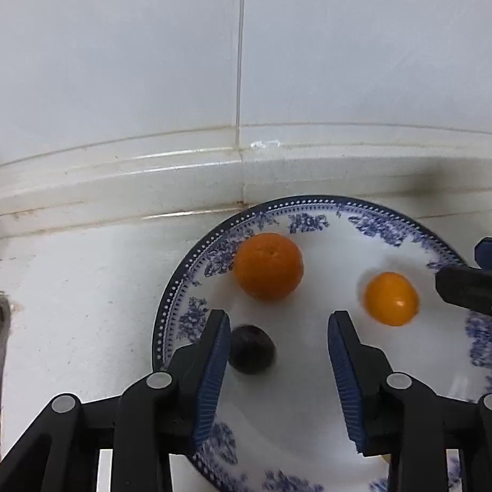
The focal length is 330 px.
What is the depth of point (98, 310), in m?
0.186
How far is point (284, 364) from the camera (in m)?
0.175
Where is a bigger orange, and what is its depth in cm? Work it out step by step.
Position in the image: (268, 266)
Edge pixels: (236, 253), (300, 279)
Apparent span = sqrt((300 - 236)**2 + (279 - 253)**2) = 69 px
True span ~ 4.0 cm
Depth = focal length * true span / apparent span = 330 * 4.0 / 69 = 19.1 cm
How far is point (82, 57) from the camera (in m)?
0.148
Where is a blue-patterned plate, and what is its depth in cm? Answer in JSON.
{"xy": [283, 489], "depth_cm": 12.4}
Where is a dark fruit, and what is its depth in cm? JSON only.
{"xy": [252, 348], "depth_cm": 16.1}
